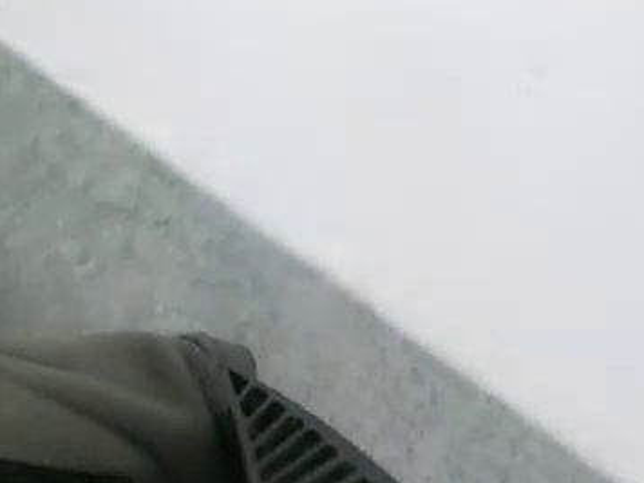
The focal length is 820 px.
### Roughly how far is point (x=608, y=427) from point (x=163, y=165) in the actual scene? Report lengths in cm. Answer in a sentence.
Between point (x=608, y=427) and point (x=163, y=165), the distance is 22.9 cm.

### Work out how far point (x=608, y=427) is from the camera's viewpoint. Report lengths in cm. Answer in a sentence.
The photo places point (x=608, y=427) at a depth of 38.7 cm.

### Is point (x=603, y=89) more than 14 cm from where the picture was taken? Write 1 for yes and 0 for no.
1

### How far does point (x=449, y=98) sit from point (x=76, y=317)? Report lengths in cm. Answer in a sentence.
The straight-line distance between point (x=76, y=317) and point (x=449, y=98) is 15.1 cm.

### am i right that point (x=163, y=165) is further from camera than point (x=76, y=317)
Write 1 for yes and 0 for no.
1

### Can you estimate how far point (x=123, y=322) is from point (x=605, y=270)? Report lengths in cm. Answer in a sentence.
Between point (x=605, y=270) and point (x=123, y=322), the distance is 18.5 cm.

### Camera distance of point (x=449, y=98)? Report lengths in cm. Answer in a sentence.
The camera is separated from point (x=449, y=98) by 29.5 cm.

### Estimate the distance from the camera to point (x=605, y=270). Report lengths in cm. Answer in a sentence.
In camera coordinates, point (x=605, y=270) has a depth of 33.3 cm.

